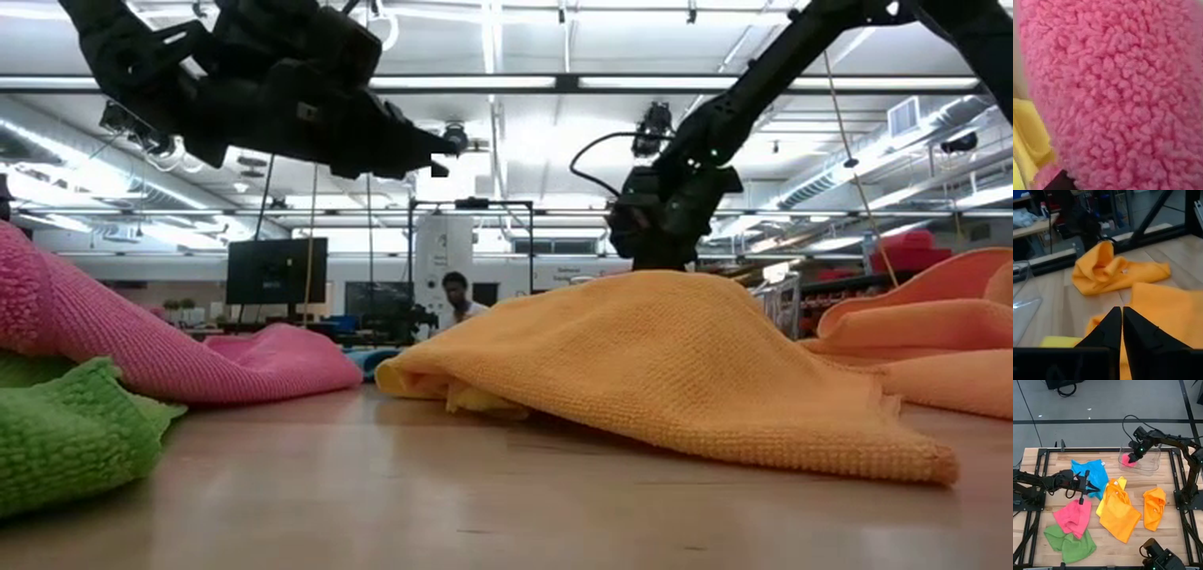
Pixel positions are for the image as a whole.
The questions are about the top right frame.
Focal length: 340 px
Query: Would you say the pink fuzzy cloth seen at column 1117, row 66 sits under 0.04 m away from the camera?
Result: no
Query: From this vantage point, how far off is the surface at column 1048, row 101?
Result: I'd say 0.074 m.
